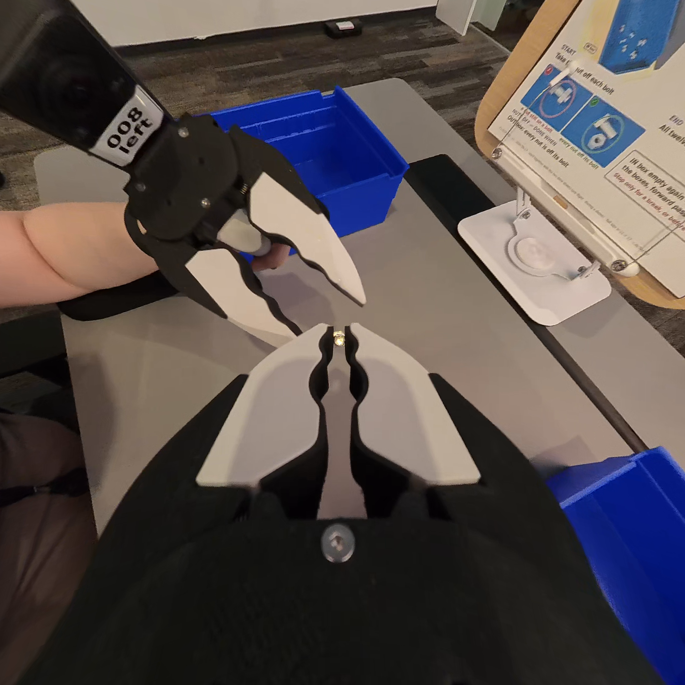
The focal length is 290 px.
The instruction sheet at pixel (593,130) from the spot at (653,436), distance?
A) 0.217m B) 0.641m C) 1.101m D) 0.373m
-> D
between the spot at (573,350) and the spot at (318,516) which is further from camera
A) the spot at (318,516) B) the spot at (573,350)
-> B
Estimate how far from the lens the instruction sheet at pixel (593,130) is.
A) 0.296m B) 0.568m C) 2.087m D) 1.088m
-> A
Depth check: is the spot at (280,376) in front of the spot at (457,308) from the camera's point of view?
A) Yes B) No
-> A
